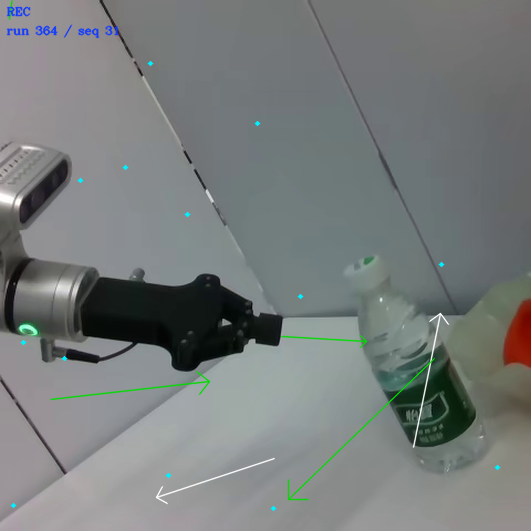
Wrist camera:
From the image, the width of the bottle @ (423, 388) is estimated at 0.058 m.
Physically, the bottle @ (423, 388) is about 0.185 m in length.
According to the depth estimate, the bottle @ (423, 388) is 0.503 m from the camera.
